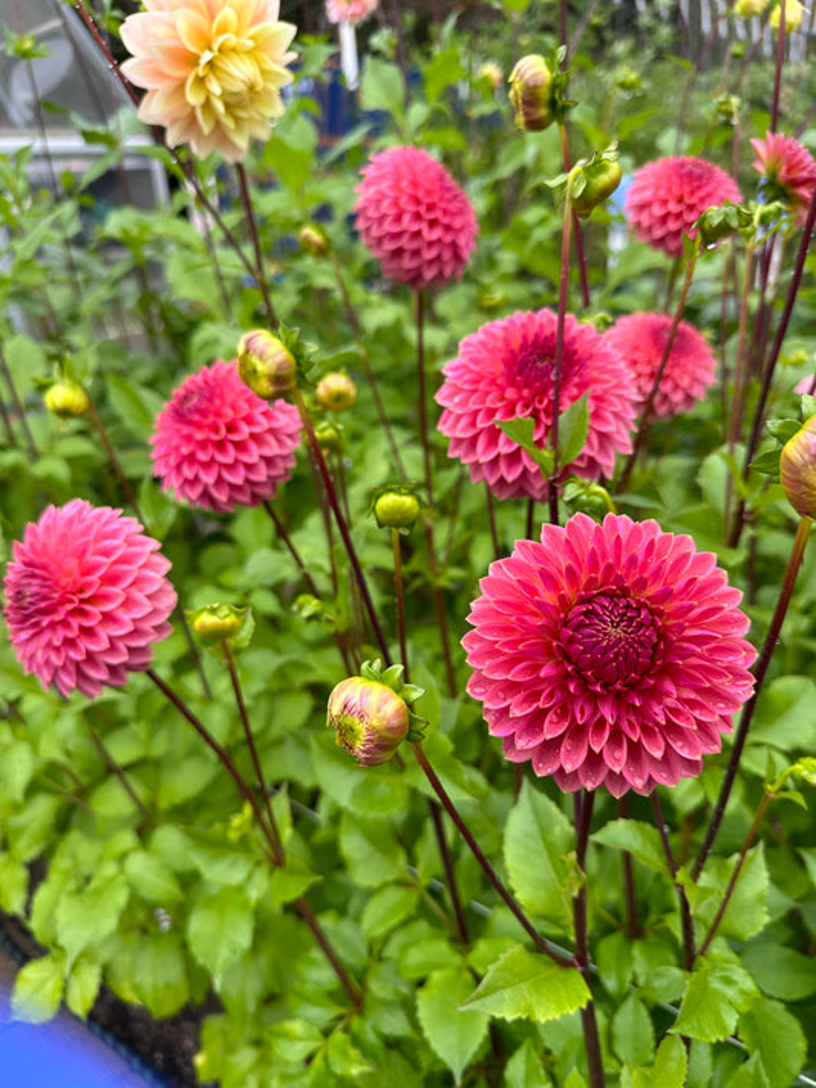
Q1. Farther one, the green leaf seen at (541, 857) or the pink bloom facing camera seen at (610, 655)?
A1. The green leaf lies farther out.

Q2. I want to know how far the small pink flower bud seen at (368, 719) is from the camera.
A2. 347 mm.

Q3. From this vantage point, how far off is the point at (669, 570)?
A3. Its depth is about 354 mm.

Q4. how far is the green leaf seen at (541, 857) from the small pink flower bud seen at (368, 719) in real life
A4. Looks like 181 mm.

Q5. the point at (576, 625) vs the point at (227, 443), which is further away
A5. The point at (227, 443), I'd say.

